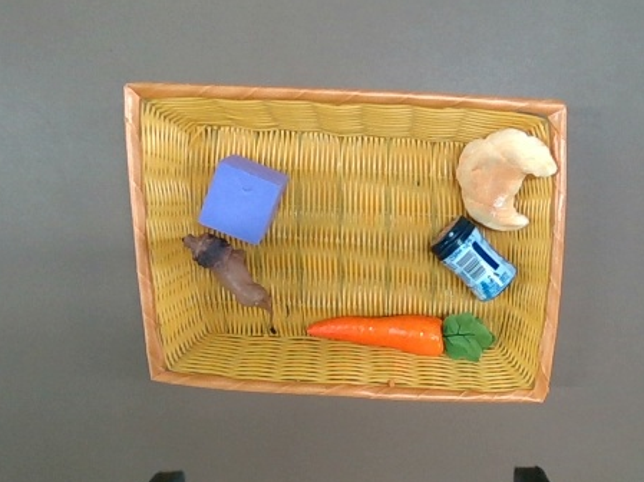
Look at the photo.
Would a sticker reading 'bigger of the pair' be misplaced if it went on the purple cube at <247, 190> rather than the brown basket at <367, 158>? -> Yes.
If I'm setting the purple cube at <247, 190> down, will it need less room than the brown basket at <367, 158>? -> Yes.
